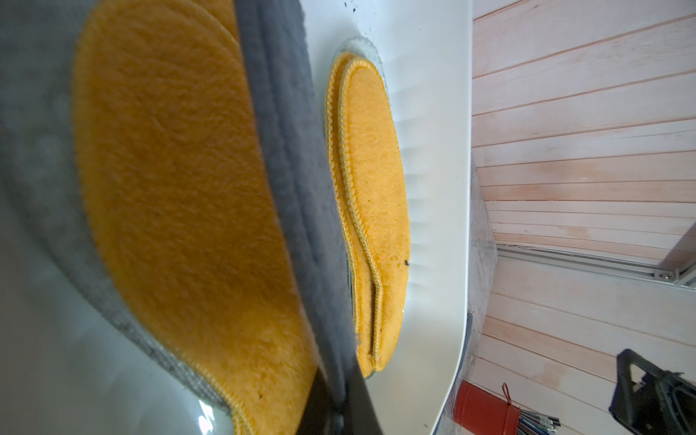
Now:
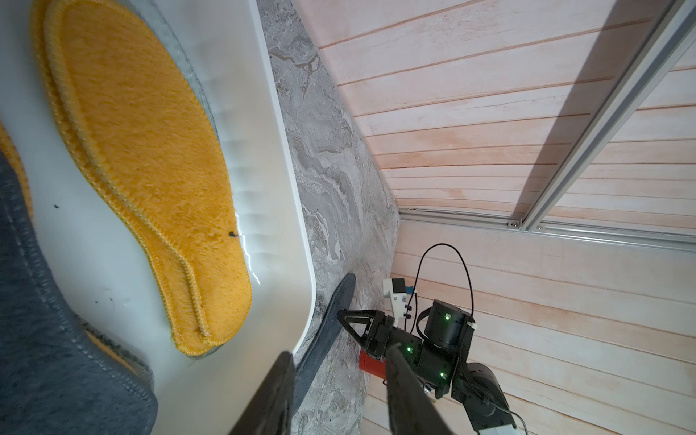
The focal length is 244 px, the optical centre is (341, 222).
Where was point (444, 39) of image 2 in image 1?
[608, 66]
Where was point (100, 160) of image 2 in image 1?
[352, 193]
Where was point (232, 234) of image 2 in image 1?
[406, 263]
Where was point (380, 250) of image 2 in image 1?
[480, 288]
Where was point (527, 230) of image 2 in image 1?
[688, 285]
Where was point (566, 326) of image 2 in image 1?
out of view
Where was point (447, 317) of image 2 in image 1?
moved
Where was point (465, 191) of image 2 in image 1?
[592, 230]
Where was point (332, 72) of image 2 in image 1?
hidden
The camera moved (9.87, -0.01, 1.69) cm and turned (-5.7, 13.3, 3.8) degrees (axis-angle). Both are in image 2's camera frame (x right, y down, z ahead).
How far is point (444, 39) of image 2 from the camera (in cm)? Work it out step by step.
In image 1: (608, 66)
Lens distortion: small, but non-square pixels can throw off triangulation
Depth by eye ~ 32.3 cm
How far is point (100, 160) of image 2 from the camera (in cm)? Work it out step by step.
In image 1: (352, 193)
Lens distortion: small
With the camera's turn undone = (352, 193) rotated by (5.7, -13.3, -3.8) degrees = (292, 168)
Disparity in x = 292 - 100 = 192 px
Pixels from centre = 292 - 341 = -49 px
Depth = (focal length * move right - pixels from centre * move ahead) / disparity = (244 * 9.87 - (-49) * 1.69) / 192 = (2408.28 - (-82.81)) / 192 = 2491.09 / 192 = 13.0 cm
